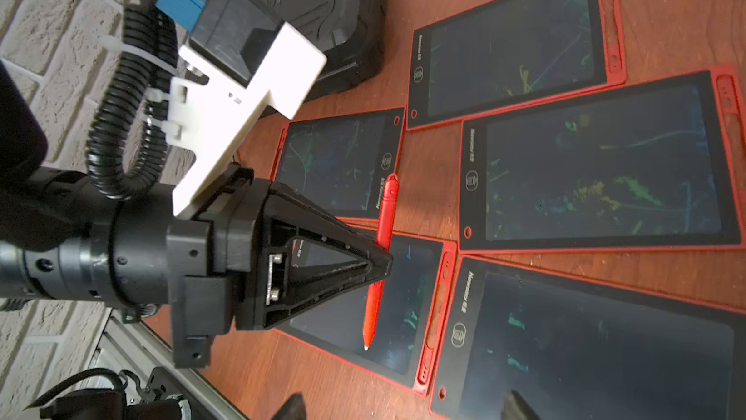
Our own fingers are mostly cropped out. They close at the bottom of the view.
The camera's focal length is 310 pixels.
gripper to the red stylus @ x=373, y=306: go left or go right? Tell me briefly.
Left, no doubt.

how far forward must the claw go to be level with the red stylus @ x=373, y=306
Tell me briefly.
Around 118 millimeters to go.

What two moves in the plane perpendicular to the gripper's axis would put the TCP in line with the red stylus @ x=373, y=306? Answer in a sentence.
The gripper should go 27 millimeters to the left and 55 millimeters down.

